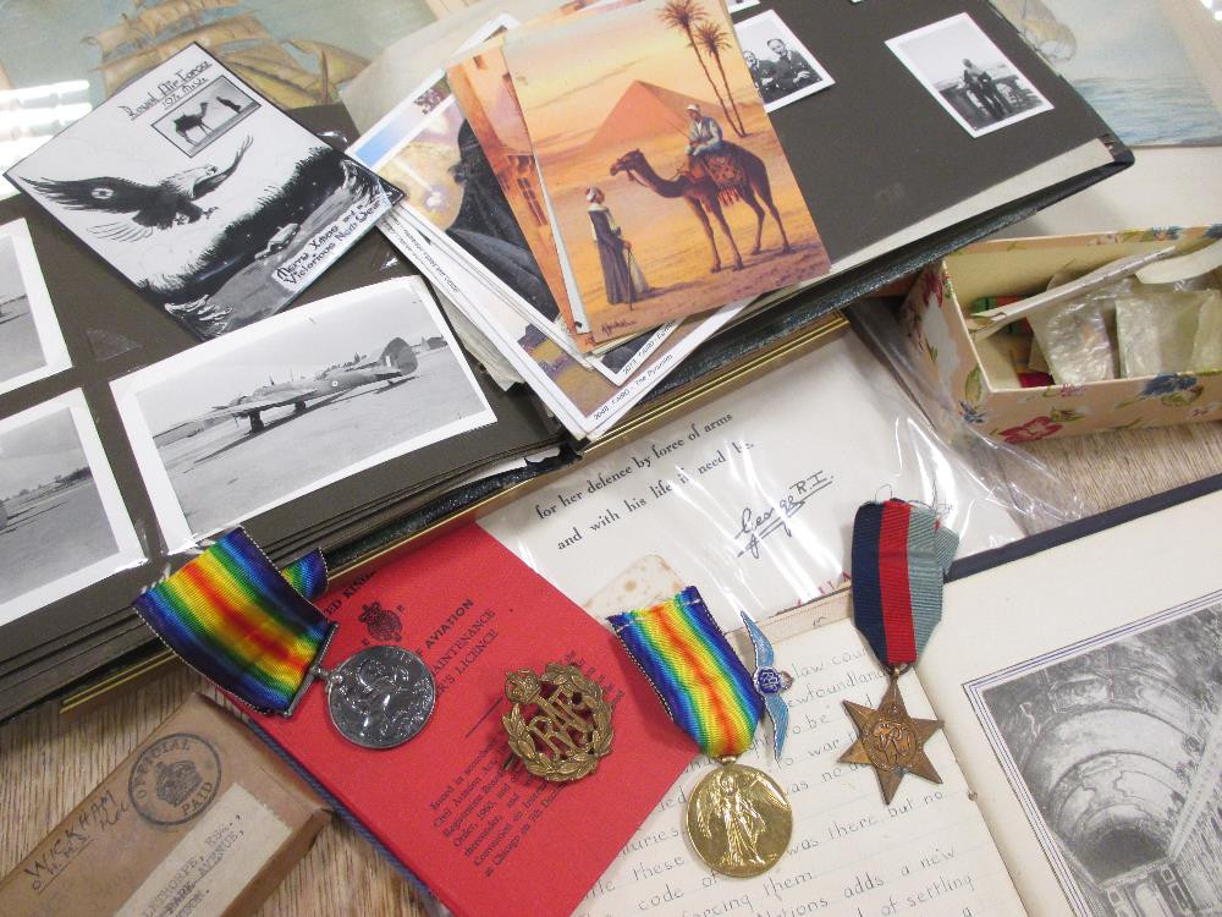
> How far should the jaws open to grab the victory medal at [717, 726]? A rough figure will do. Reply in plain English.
34 millimetres, roughly.
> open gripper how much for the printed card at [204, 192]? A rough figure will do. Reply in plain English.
That'd be about 96 millimetres.
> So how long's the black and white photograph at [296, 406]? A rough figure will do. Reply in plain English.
Somewhere around 123 millimetres.
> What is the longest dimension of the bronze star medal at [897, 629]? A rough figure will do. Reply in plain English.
close to 113 millimetres
